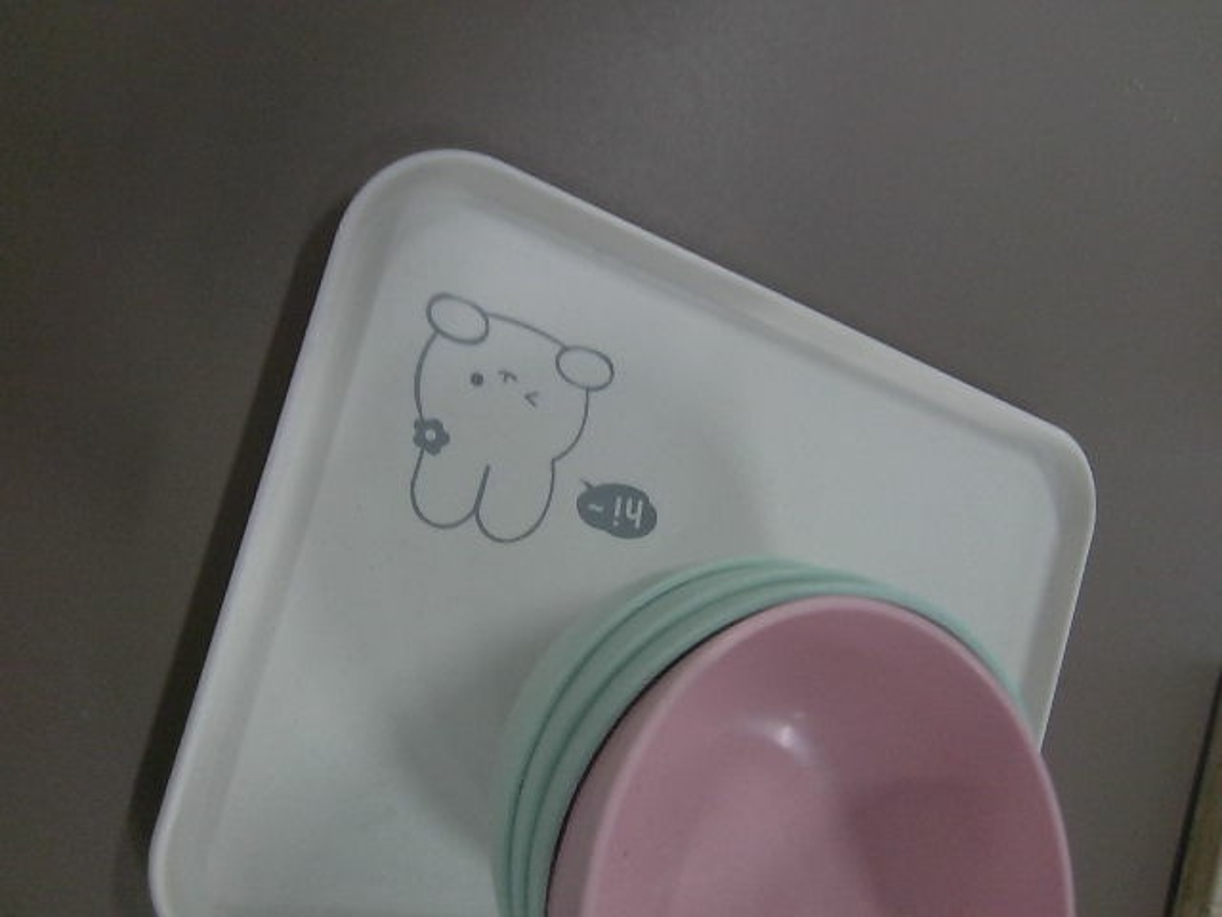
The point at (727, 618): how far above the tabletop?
0.056 m
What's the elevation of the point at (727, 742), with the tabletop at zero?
0.037 m
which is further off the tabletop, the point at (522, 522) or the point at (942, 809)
The point at (942, 809)
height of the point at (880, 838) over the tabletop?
0.047 m
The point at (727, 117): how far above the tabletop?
0.000 m
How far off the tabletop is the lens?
0.246 m
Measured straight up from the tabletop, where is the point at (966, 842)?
0.063 m
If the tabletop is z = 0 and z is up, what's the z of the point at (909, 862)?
0.052 m
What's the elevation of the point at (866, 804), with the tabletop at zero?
0.044 m
